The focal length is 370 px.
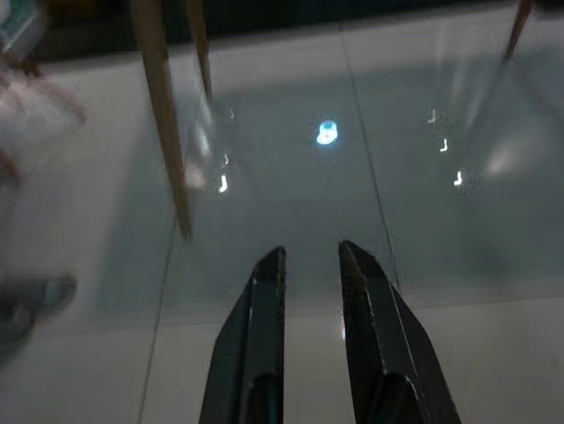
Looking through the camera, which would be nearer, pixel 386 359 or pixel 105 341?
pixel 386 359

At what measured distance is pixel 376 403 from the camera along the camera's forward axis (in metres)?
0.069

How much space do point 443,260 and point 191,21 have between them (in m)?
1.025

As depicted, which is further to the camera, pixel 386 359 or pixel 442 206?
pixel 442 206

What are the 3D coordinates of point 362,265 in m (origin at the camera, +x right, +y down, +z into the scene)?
(0.020, 0.013, 0.091)

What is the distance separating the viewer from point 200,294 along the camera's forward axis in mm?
911

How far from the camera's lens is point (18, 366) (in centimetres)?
86.6

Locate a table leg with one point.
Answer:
(161, 112)

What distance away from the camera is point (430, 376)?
6.6 centimetres

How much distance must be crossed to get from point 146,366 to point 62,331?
246mm

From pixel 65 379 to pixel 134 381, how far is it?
165 millimetres

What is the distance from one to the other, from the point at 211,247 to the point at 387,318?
3.094 feet

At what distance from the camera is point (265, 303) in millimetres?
85

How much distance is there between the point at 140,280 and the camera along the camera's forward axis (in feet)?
3.135

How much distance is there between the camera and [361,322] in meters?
0.080

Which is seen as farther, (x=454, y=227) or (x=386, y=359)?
(x=454, y=227)

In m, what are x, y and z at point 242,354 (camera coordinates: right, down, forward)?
(-0.007, 0.027, 0.072)

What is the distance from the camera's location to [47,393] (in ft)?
2.715
